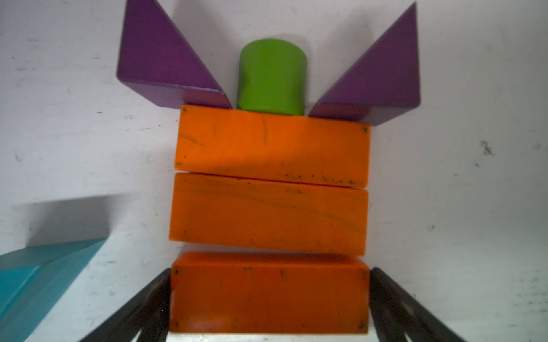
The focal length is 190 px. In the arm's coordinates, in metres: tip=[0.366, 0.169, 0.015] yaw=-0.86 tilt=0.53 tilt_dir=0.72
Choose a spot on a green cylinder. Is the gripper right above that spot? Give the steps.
Green cylinder: at (271, 77)
Going straight down, the gripper lands at: (273, 279)
Error right in the image ~ -0.002 m
Error up in the image ~ 0.090 m
Image right, in the arm's axes = (cos(yaw), sin(yaw)) = (cos(-0.86), sin(-0.86)) = (0.652, -0.758)
Image up, in the arm's axes = (-sin(yaw), cos(yaw)) = (0.758, 0.652)
Move = error right * image right + error up * image up = -0.002 * (0.652, -0.758) + 0.090 * (0.758, 0.652) = (0.067, 0.060) m
Goal = tip + move = (0.366, 0.169) + (0.067, 0.060) = (0.433, 0.229) m
Length of the move = sqrt(0.067**2 + 0.060**2) = 0.090 m
Lined up (within 0.02 m)? 0.090 >= 0.02, so no
